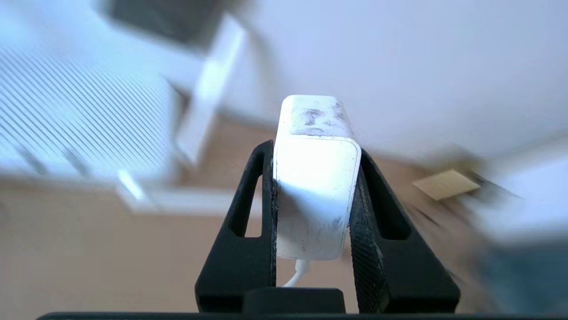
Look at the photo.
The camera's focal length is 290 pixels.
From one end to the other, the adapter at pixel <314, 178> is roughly 7.0 centimetres.
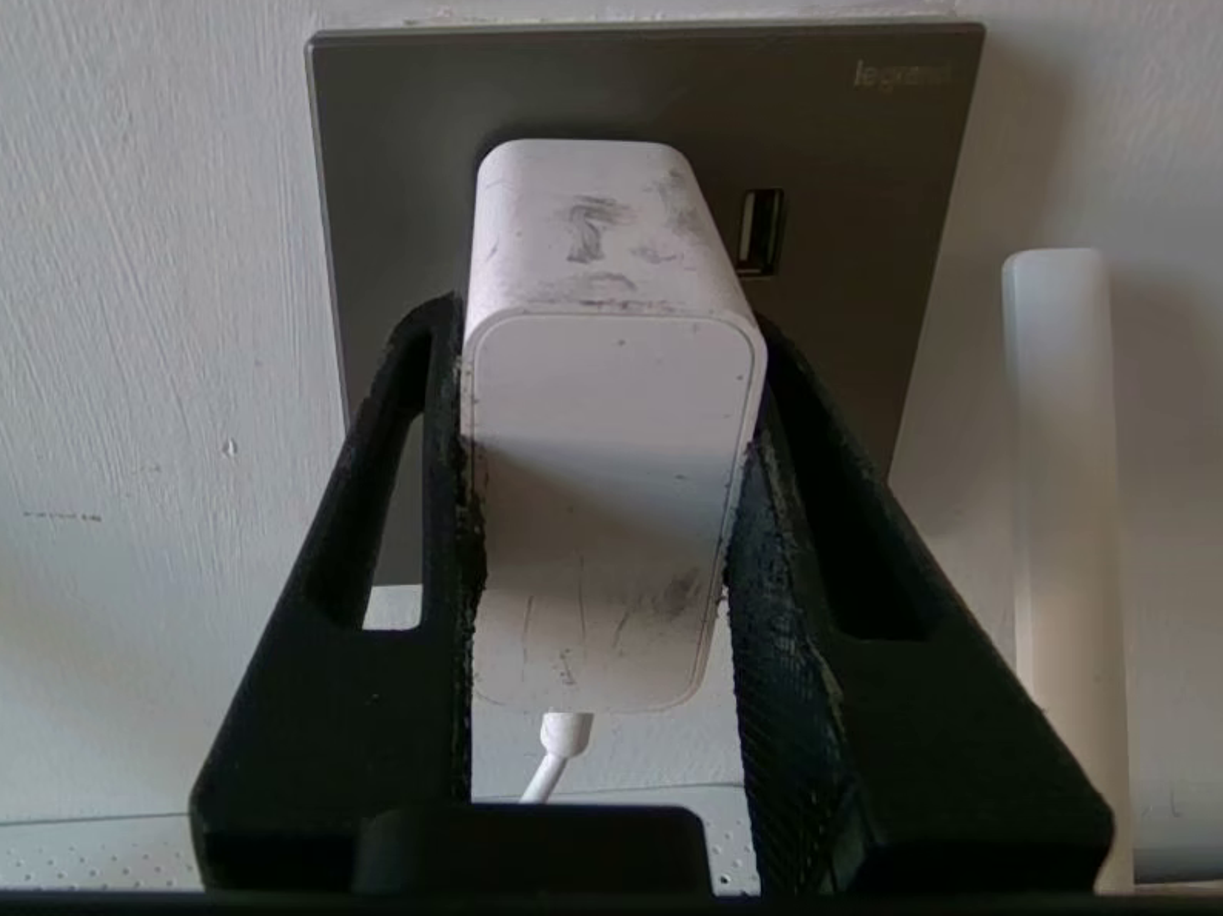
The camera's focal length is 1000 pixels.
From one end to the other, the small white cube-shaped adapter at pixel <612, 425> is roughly 7.1 centimetres.
